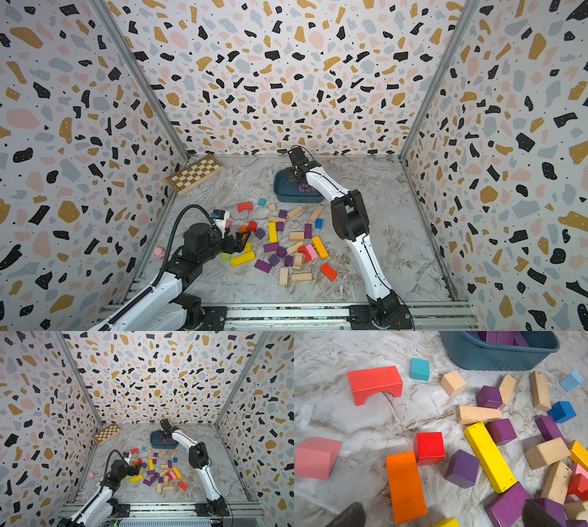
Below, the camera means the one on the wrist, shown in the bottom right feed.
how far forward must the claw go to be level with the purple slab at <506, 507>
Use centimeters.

6.0 cm

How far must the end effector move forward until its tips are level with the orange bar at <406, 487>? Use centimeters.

4.4 cm

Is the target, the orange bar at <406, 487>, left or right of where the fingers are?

left

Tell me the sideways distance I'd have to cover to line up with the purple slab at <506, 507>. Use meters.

right 0.073 m

